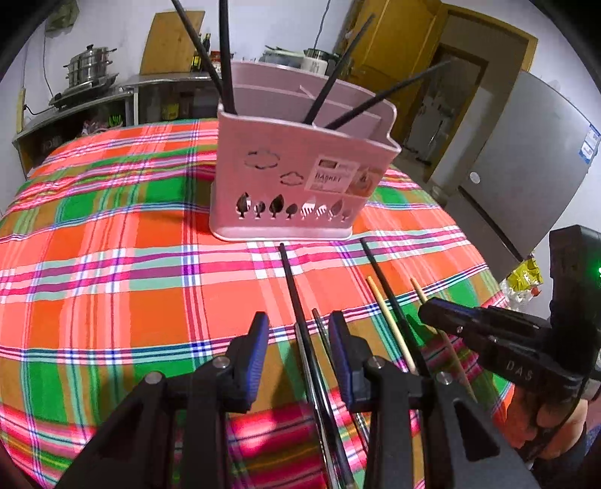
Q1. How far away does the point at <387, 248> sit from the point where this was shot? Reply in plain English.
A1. The camera sees the point at <387, 248> at a depth of 243 mm.

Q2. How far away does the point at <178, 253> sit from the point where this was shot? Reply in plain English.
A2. The camera sees the point at <178, 253> at a depth of 168 mm.

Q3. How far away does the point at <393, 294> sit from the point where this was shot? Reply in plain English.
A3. The camera sees the point at <393, 294> at a depth of 200 mm.

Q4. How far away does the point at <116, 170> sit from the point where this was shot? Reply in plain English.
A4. The camera sees the point at <116, 170> at a depth of 209 mm.

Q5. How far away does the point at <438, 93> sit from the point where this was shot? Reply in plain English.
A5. The camera sees the point at <438, 93> at a depth of 2399 mm.

